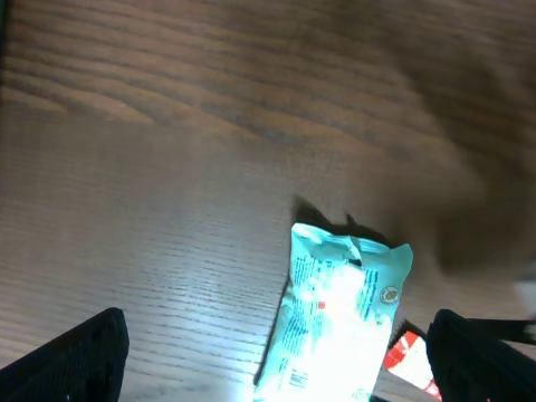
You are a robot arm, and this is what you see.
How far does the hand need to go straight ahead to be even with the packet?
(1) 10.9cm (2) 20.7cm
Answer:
1
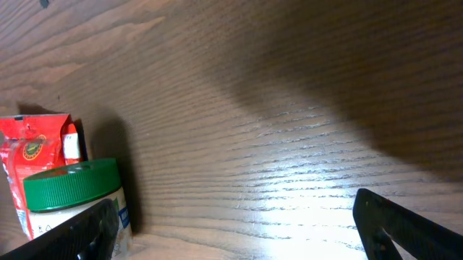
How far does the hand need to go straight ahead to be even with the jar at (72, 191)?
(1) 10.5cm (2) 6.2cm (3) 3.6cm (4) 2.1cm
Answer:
2
